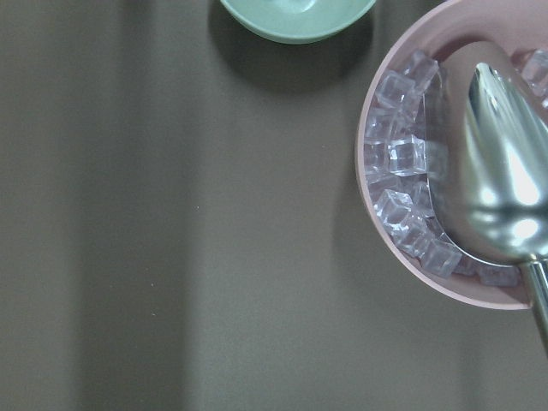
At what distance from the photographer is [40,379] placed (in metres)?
0.33

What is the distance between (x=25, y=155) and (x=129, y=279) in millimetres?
131

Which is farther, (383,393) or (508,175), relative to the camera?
(383,393)

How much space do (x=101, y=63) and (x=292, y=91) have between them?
15.6cm

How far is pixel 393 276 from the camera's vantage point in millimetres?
338

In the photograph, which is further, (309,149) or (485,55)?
(309,149)

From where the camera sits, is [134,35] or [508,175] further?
[134,35]

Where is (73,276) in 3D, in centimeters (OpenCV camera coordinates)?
(-16.6, 5.9, 32.5)

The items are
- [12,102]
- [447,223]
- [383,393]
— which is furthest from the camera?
[383,393]

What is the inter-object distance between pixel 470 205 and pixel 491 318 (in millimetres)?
148

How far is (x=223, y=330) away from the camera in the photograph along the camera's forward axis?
1.094 ft

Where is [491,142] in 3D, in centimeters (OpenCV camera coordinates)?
(13.7, -3.9, 25.0)

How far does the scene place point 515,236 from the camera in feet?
0.78

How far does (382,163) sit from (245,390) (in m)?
0.22

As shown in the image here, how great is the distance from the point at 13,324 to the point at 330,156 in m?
0.30

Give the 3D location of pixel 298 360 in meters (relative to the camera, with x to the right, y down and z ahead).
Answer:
(0.020, 0.133, 0.337)

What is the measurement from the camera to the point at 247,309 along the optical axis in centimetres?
33.4

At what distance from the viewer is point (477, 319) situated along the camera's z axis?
34.3 centimetres

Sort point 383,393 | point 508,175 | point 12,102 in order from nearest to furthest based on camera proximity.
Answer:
point 508,175, point 12,102, point 383,393

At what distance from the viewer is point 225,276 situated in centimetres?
33.2

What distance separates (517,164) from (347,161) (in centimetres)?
12.7

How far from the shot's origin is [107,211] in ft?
1.06

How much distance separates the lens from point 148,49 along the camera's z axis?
0.32 meters
